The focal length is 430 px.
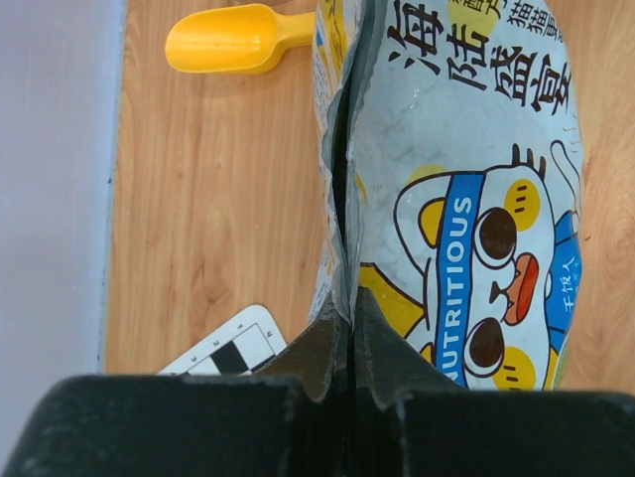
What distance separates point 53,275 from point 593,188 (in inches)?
22.01

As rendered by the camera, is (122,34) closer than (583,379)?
No

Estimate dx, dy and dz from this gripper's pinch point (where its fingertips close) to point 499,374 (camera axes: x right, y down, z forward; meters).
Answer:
(0.062, 0.036, 0.019)

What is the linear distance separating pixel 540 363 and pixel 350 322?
0.121 m

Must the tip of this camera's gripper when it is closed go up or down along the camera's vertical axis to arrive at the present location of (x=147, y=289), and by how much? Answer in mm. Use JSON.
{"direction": "down", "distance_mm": 42}

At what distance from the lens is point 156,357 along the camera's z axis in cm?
52.2

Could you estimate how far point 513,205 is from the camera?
16.9 centimetres

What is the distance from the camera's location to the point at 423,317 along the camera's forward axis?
0.149 m

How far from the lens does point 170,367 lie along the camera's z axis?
1.664 feet

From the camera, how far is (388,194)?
0.470ft

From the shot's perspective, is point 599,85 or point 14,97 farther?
point 14,97

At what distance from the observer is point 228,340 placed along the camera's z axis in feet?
1.559

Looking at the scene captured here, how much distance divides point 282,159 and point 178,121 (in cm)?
14.1

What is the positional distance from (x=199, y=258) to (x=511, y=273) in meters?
0.382

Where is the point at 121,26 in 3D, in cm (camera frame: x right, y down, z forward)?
(-22.8, -24.9, 52.4)

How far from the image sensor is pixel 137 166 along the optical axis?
52.3cm

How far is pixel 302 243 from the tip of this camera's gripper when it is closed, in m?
0.287

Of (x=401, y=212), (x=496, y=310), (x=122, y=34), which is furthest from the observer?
(x=122, y=34)

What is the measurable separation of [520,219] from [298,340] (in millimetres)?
121

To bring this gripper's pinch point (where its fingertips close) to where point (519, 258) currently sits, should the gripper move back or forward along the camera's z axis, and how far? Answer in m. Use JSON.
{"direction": "forward", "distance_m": 0.024}

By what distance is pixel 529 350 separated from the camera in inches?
6.98

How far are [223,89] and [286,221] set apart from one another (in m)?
0.158

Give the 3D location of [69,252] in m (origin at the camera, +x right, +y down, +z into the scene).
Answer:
(-0.289, 0.017, 0.527)

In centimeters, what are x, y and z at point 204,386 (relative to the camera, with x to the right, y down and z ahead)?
(-0.9, 1.2, 3.5)

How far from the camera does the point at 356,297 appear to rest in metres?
0.126

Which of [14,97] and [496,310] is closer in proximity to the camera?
[496,310]

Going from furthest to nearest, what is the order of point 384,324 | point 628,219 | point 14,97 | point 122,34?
point 122,34
point 14,97
point 628,219
point 384,324
